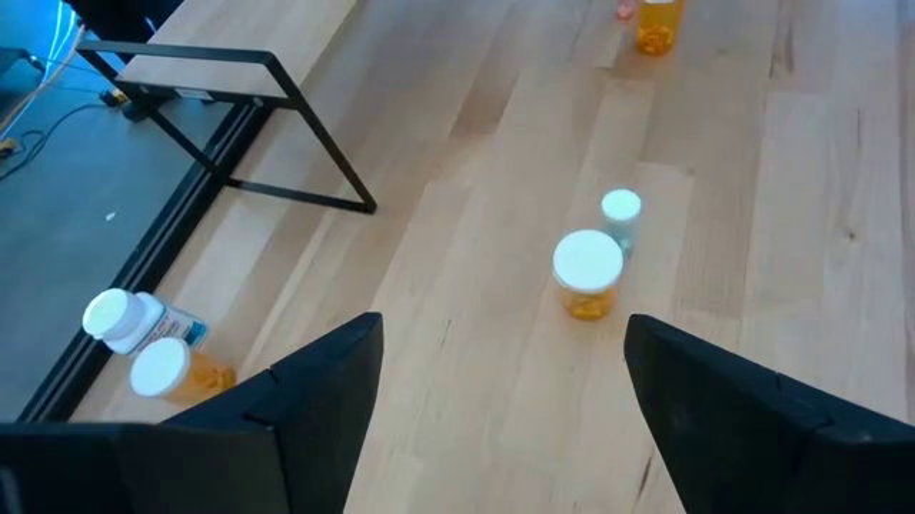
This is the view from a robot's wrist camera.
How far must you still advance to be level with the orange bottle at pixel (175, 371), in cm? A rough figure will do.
20
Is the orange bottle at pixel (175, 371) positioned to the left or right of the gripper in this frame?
left
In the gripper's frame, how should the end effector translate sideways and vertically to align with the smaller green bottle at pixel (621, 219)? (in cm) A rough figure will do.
10 right; 3 down
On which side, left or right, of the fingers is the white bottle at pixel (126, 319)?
left
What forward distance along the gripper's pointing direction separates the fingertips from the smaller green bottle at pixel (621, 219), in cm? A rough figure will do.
22
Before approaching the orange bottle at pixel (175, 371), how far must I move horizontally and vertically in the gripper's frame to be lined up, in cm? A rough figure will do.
22 left; 14 down
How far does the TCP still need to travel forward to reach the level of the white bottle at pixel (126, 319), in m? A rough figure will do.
0.23
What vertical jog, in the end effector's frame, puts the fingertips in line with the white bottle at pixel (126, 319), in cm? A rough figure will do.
11 down
